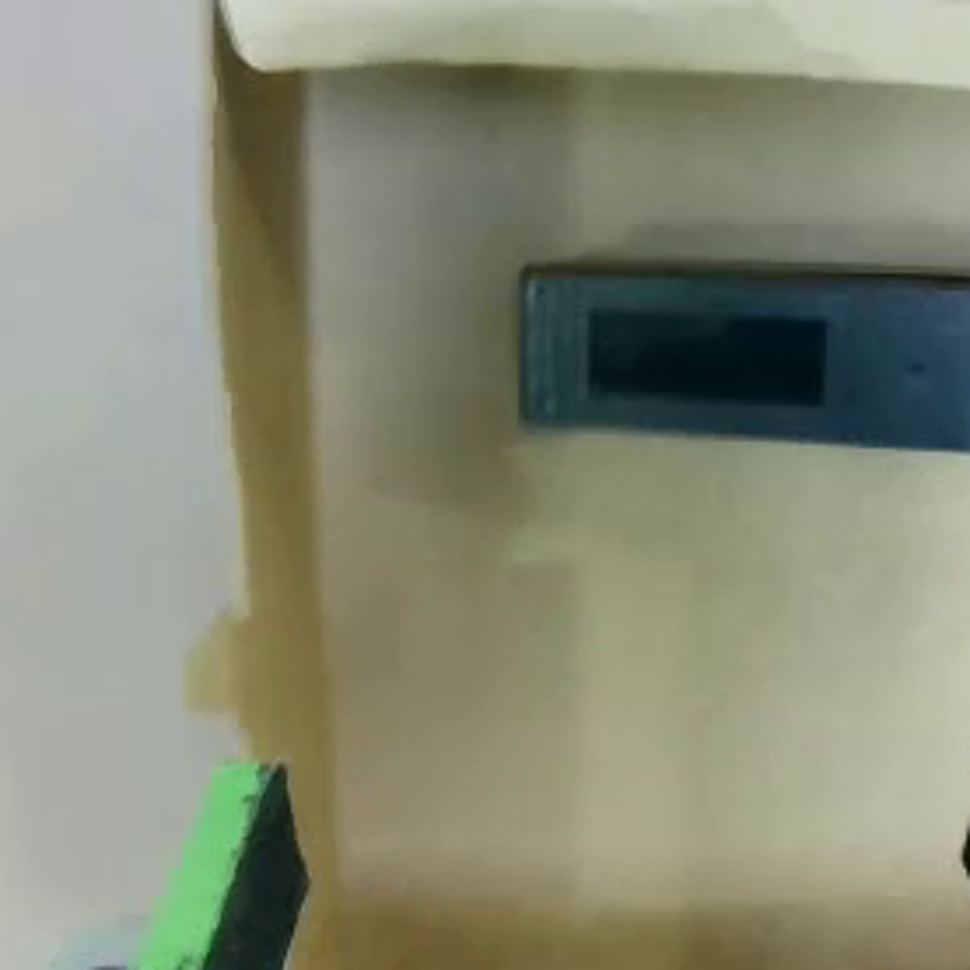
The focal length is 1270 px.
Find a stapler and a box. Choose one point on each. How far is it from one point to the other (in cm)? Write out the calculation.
Stapler: at (821, 362), depth ≈ 25.5 cm
Box: at (267, 604), depth ≈ 24.2 cm
Difference across the image ≈ 12.0 cm
Depth difference = 25.5 - 24.2 = 1.3 cm
Total distance = √(difference across the image² + depth difference²) = √(12.0² + 1.3²) = 12.1 cm
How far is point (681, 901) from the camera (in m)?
0.317
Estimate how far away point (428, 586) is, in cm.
29.9
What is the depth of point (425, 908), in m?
0.315
